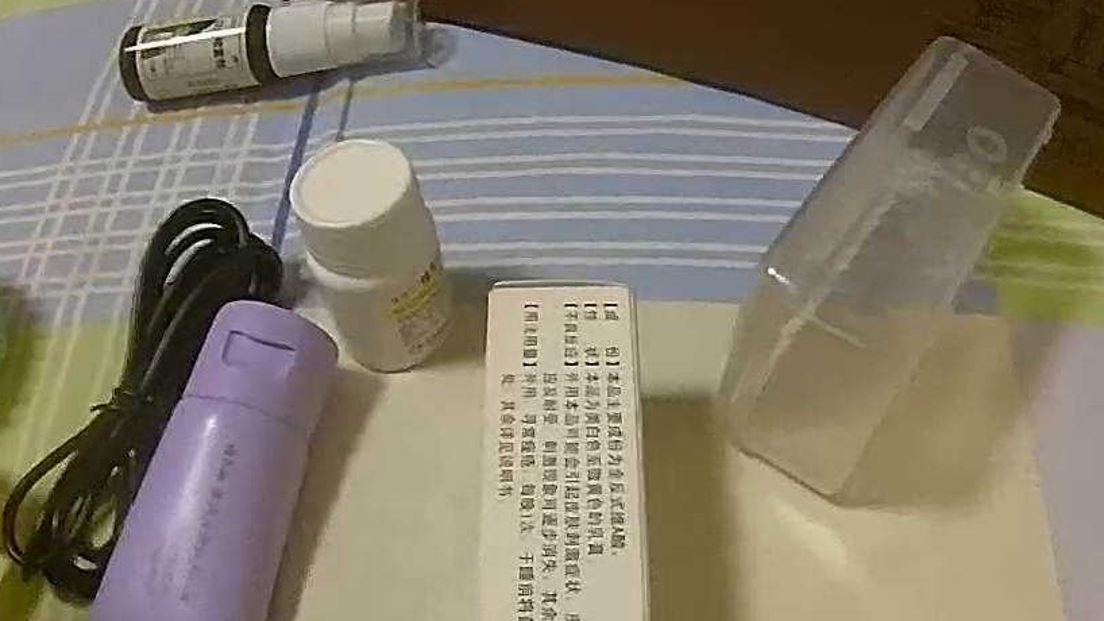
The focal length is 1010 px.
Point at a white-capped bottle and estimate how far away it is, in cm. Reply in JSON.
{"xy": [365, 224], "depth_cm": 18.1}
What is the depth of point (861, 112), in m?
0.237
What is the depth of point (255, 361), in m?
0.196
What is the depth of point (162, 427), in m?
0.208
